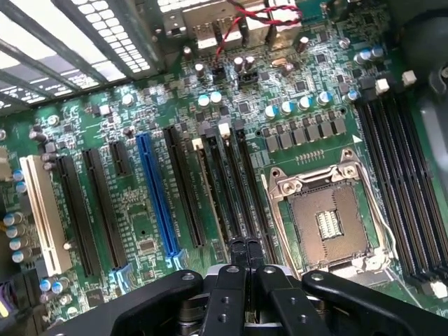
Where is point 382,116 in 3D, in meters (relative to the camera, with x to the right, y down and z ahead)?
(0.118, -0.040, 0.202)

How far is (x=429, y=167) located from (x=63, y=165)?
0.887 feet

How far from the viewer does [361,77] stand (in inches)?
8.21

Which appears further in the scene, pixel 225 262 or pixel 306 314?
pixel 225 262

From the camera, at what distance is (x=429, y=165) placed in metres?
0.205

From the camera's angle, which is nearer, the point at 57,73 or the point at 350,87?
the point at 57,73

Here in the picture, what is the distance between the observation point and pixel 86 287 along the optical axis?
204 mm

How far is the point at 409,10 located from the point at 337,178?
0.128 m

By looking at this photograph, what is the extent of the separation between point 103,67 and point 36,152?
0.087 metres

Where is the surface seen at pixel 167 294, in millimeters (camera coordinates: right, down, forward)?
(-19, 41, 91)

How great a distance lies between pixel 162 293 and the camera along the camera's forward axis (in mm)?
90

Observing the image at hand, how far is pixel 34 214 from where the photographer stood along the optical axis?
7.46 inches

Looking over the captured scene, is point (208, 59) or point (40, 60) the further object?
point (208, 59)

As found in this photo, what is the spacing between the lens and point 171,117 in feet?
0.682

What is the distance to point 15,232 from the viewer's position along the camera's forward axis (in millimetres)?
196

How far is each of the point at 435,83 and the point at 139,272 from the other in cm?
25.1

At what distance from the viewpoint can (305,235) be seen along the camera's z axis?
0.203m
